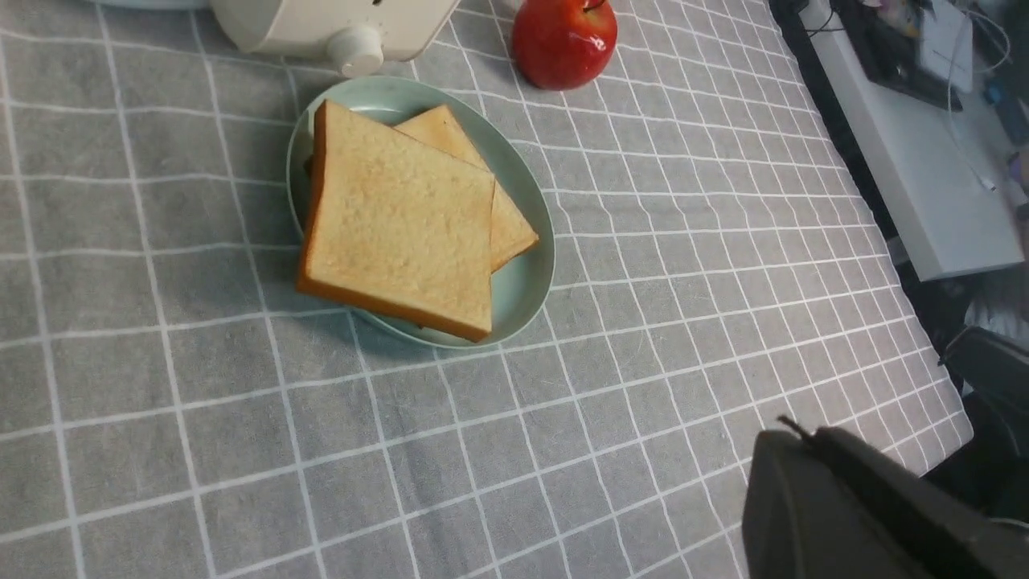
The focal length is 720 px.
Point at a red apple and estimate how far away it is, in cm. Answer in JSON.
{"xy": [566, 29], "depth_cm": 53.5}
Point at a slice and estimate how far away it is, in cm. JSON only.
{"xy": [395, 258], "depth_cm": 40.1}
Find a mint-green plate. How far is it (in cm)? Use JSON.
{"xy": [387, 99], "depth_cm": 47.2}
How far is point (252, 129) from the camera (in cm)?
41.1
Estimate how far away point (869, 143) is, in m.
0.929
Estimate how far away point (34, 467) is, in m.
0.291
